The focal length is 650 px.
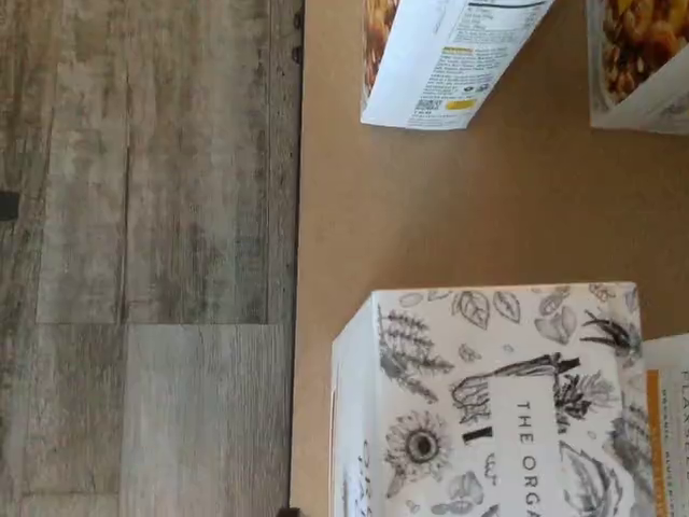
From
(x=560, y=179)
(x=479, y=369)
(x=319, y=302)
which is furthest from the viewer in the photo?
(x=560, y=179)

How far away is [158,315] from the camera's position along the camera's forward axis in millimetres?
393

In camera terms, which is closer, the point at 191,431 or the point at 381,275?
the point at 381,275

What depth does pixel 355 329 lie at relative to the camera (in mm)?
194

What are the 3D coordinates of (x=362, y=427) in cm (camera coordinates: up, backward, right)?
(-4.1, -17.2, 0.2)

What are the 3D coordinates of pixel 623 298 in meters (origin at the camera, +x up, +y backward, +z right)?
(-0.007, -0.155, 0.064)

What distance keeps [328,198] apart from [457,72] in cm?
9.5

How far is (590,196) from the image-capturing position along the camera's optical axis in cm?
35.4

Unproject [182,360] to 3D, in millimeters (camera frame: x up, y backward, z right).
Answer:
(-54, -390, -103)

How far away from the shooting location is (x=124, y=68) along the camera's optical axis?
419 millimetres

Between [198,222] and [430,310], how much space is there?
28.3 centimetres

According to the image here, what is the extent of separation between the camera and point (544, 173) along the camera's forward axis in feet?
1.161

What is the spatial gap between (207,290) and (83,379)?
0.087 metres

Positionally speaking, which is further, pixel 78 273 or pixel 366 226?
pixel 78 273

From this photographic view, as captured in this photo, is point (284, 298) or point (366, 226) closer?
point (366, 226)

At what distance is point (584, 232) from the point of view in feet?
1.149

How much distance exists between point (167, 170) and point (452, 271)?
19.4 centimetres

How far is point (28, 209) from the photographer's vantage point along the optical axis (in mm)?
396

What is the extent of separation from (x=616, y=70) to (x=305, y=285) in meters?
0.191

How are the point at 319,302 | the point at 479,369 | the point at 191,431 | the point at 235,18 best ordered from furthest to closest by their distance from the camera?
the point at 235,18 > the point at 191,431 > the point at 319,302 > the point at 479,369

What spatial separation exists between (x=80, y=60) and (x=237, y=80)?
99 millimetres

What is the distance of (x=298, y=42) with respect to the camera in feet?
1.425

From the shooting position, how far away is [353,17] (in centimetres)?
36.0
